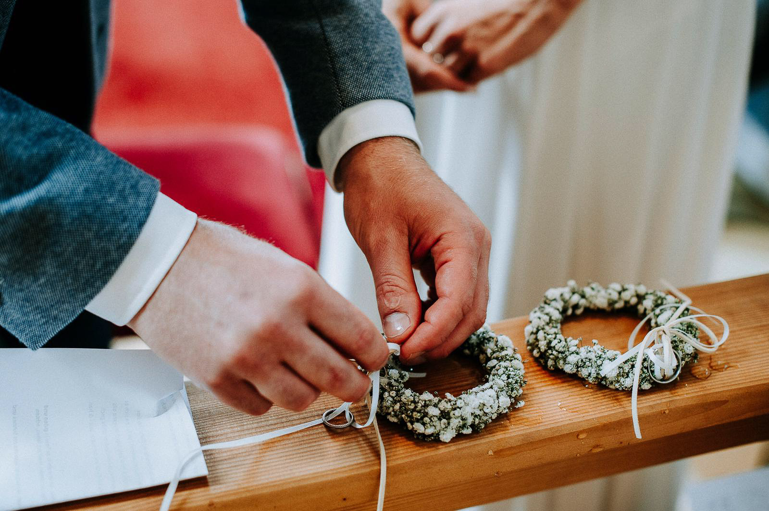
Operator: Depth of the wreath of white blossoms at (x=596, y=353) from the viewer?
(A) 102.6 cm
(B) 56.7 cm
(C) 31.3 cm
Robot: (B)
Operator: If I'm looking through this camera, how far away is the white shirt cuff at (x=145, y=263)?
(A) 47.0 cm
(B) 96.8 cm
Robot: (A)
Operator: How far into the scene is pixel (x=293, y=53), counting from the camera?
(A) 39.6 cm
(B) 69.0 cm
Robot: (B)
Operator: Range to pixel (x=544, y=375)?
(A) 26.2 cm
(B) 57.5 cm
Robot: (B)
